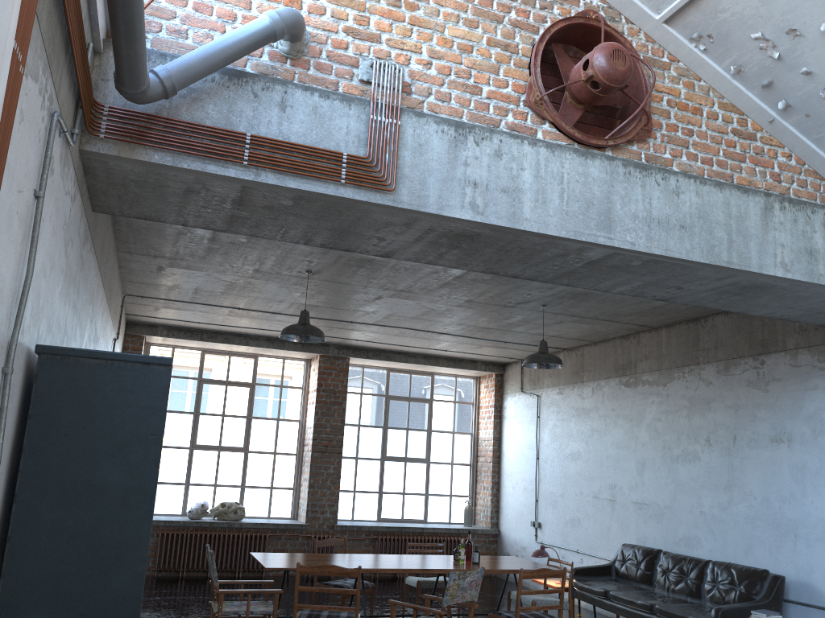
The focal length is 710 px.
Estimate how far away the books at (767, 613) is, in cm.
652.8
